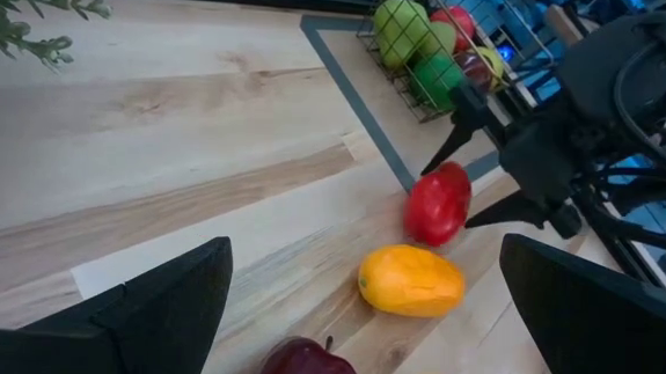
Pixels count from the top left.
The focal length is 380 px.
[request] How far from the camera would you say the point at (x=516, y=163) is in centimetres?
[reply] 31.9 cm
[request] When you look at this photo, can you tell me which of the two, the point at (x=561, y=22) or the point at (x=483, y=371), is positioned farther away from the camera that took it?
[reply] the point at (x=561, y=22)
[request] The point at (x=35, y=23): more than 70 cm from the lens or not? (Y/N)
[reply] N
